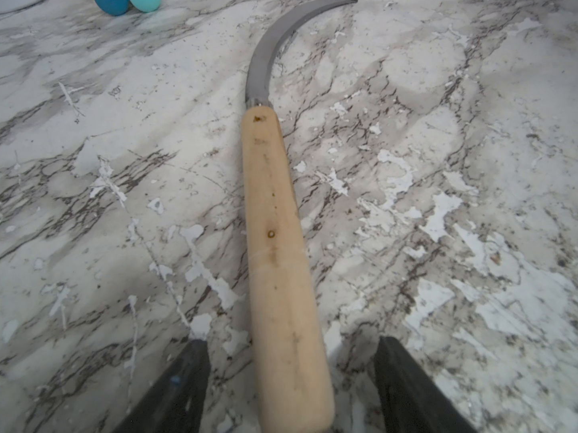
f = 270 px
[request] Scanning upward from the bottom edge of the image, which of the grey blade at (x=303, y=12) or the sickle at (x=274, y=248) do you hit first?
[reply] the sickle
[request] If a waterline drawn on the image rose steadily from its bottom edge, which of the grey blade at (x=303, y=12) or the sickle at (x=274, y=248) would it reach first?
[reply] the sickle
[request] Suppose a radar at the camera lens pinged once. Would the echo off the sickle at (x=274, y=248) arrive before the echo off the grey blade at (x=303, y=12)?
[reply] yes
